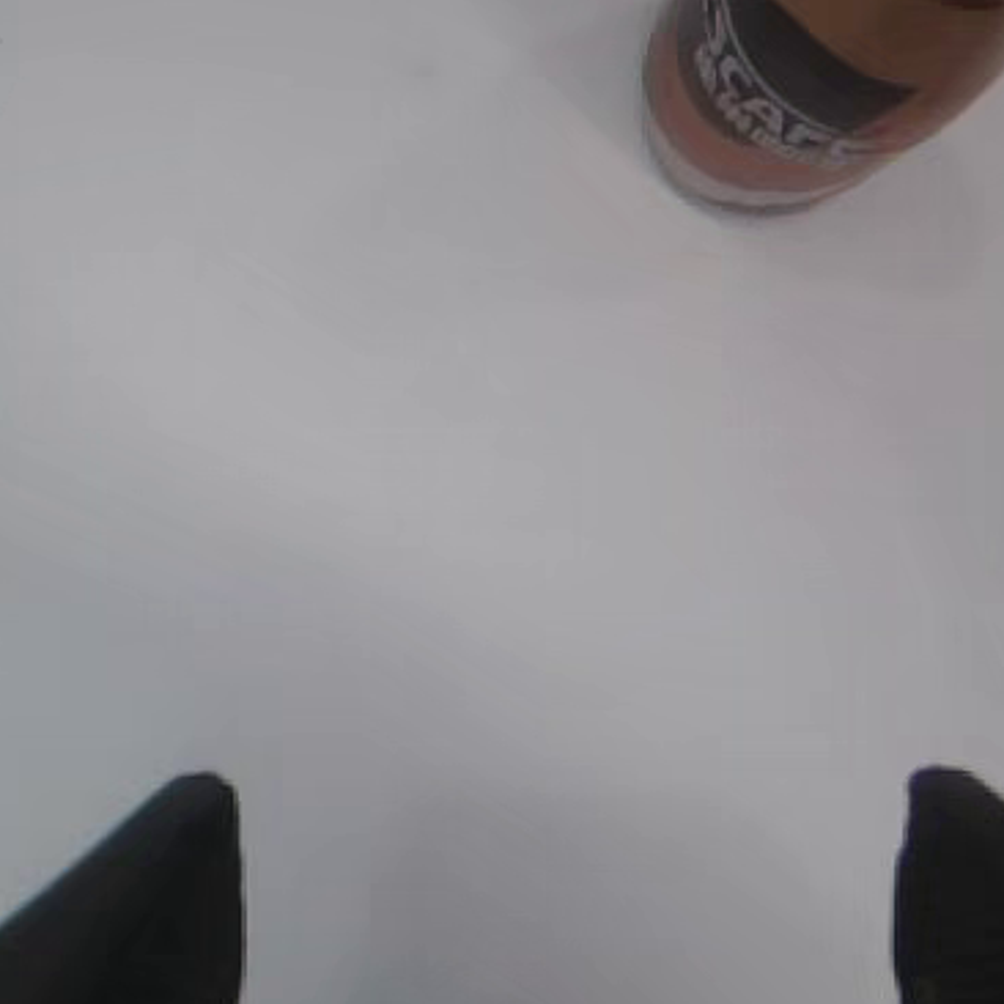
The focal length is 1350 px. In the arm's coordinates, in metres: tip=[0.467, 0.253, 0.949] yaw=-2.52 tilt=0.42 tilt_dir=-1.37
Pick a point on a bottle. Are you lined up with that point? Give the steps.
Bottle: pixel (829, 31)
Spot straight below the gripper: (415, 665)
Error right in the picture ≈ 0.060 m
Error up in the picture ≈ 0.113 m
Picture right, in the arm's axes = (cos(yaw), sin(yaw)) = (cos(-2.52), sin(-2.52)) = (-0.813, -0.582)
Picture up, in the arm's axes = (-sin(yaw), cos(yaw)) = (0.582, -0.813)
Move = error right × picture right + error up × picture up = 0.060 × (-0.813, -0.582) + 0.113 × (0.582, -0.813) = (0.017, -0.127) m
New position = tip + move = (0.467, 0.253) + (0.017, -0.127) = (0.484, 0.126) m
Length of the move = √(0.017² + (-0.127)²) = 0.128 m
Lined up (within 0.02 m)? 0.128 ≥ 0.02, so no
